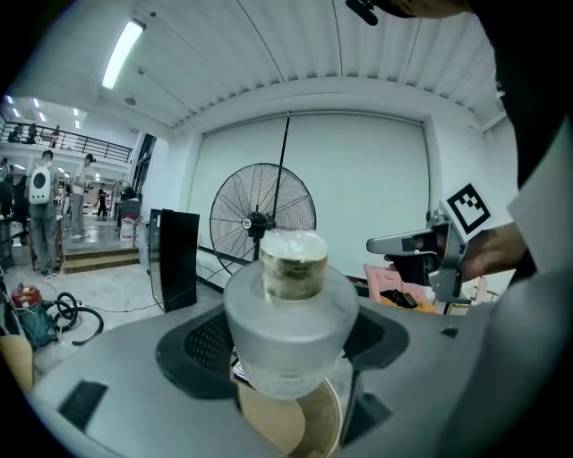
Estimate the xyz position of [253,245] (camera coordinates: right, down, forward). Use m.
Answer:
(-0.243, 0.112, 0.962)

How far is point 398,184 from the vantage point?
121.7cm

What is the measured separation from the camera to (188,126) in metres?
2.066

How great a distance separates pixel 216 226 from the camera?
0.934 m

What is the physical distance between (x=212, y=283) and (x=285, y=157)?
6.916ft

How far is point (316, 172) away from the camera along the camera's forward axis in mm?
1555

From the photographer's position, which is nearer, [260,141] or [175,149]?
[260,141]

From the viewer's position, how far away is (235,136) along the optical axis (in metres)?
1.980

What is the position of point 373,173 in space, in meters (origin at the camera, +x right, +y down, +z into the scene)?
(0.984, -0.642, 1.318)

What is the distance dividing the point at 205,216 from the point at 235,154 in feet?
3.886

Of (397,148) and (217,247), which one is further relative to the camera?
(397,148)

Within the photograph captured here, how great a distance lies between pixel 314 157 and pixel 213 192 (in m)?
1.714

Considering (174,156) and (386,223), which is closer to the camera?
(386,223)

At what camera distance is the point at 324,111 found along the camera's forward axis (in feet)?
4.801

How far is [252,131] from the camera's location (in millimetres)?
1869

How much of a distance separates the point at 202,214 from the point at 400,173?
2985 millimetres

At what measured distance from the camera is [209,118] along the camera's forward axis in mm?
1861

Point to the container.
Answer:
(289, 308)
